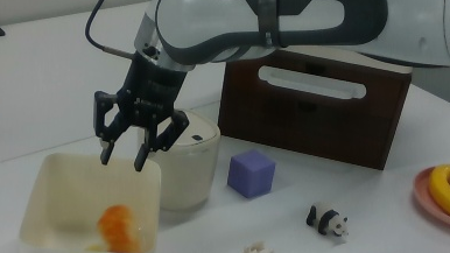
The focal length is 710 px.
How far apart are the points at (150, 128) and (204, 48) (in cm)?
25.0
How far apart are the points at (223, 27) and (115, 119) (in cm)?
30.0
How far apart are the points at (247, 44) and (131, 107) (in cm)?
27.4
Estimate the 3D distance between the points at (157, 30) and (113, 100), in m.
0.20
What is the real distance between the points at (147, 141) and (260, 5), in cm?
34.4
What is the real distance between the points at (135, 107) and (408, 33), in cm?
40.3
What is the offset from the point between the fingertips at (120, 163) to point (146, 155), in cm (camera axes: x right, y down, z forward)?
3.8, -1.2, -1.2
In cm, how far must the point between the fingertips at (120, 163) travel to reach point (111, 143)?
4.6
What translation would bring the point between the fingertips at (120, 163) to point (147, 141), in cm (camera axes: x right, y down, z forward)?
4.0, -3.1, -2.5
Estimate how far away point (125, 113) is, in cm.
97.1
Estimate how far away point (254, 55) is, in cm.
84.6
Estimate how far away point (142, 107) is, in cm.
97.1
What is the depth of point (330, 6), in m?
0.68
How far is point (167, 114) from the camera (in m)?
0.99
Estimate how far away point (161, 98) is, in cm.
93.9
